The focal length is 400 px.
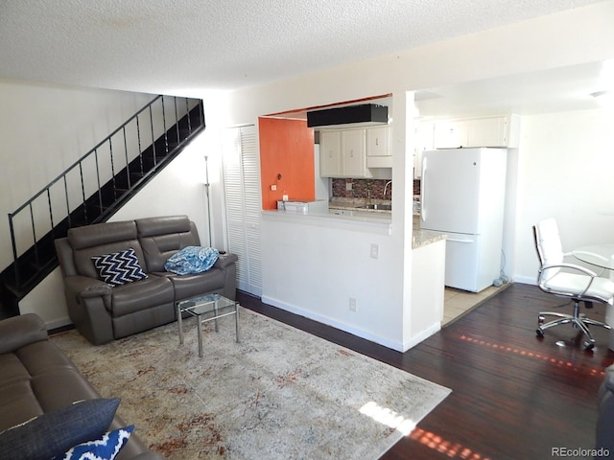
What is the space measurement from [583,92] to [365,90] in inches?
74.3

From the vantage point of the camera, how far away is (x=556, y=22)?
91.4 inches

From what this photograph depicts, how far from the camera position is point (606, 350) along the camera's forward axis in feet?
11.0

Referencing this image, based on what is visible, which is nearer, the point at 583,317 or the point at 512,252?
the point at 583,317

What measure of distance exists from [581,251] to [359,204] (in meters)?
3.11

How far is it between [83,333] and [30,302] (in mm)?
712

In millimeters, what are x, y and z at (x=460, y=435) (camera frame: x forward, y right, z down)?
(2342, 896, 1205)

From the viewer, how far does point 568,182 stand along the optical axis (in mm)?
4816

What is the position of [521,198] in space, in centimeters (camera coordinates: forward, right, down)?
(521, 280, -41)

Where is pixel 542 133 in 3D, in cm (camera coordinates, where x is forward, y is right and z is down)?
(493, 291, -119)

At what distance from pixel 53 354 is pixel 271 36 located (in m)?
2.44

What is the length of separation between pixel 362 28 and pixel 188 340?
294 centimetres

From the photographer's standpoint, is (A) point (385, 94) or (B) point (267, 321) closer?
(A) point (385, 94)

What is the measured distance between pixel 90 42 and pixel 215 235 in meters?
2.99

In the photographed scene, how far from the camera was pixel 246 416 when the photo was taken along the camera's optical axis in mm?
2559

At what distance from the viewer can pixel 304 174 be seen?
4.89 metres

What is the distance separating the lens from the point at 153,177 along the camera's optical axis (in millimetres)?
4809

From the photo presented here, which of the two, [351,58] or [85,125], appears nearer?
[351,58]

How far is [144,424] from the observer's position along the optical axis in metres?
2.50

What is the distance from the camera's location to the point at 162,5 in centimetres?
205

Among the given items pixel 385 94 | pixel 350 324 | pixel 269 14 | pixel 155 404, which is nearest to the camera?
pixel 269 14

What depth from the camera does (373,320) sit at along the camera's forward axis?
11.8 ft

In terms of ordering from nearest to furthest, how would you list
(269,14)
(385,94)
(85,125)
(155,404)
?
(269,14), (155,404), (385,94), (85,125)
